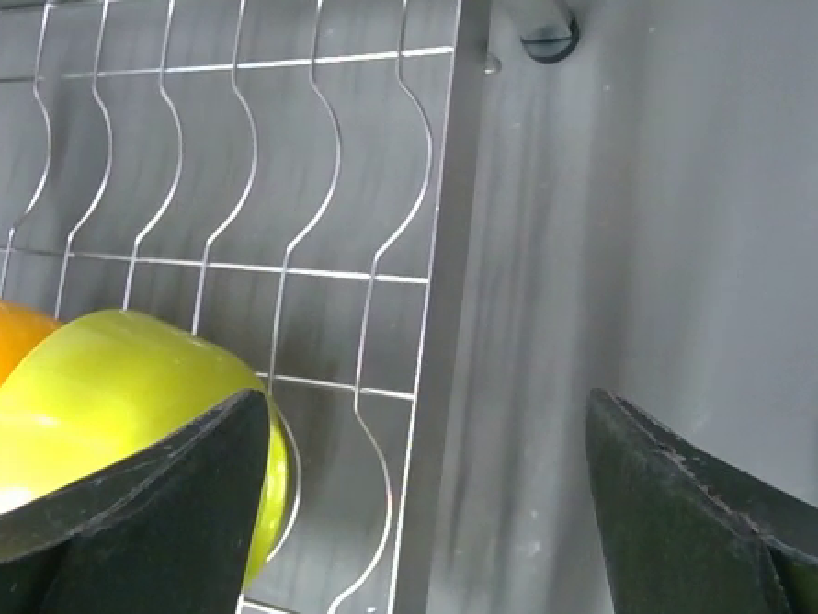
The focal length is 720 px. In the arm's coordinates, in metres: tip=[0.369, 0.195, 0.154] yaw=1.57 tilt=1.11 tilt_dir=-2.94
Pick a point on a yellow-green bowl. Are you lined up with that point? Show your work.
Yellow-green bowl: pixel (114, 381)
Spot straight below the gripper: (562, 425)
Gap right in the picture ≈ -0.098 m
Gap up in the picture ≈ 0.008 m
Picture right, in the arm's axes = (cos(yaw), sin(yaw)) = (cos(1.57), sin(1.57)) = (0.001, 1.000)
Picture up, in the arm's axes = (-sin(yaw), cos(yaw)) = (-1.000, 0.001)
Move = gap right × picture right + gap up × picture up = -0.098 × (0.001, 1.000) + 0.008 × (-1.000, 0.001) = (-0.008, -0.098) m
New position = tip + move = (0.369, 0.195) + (-0.008, -0.098) = (0.361, 0.097) m
Distance to move = √((-0.008)² + (-0.098)²) = 0.098 m
Lined up (within 0.02 m)? 0.098 ≥ 0.02, so no
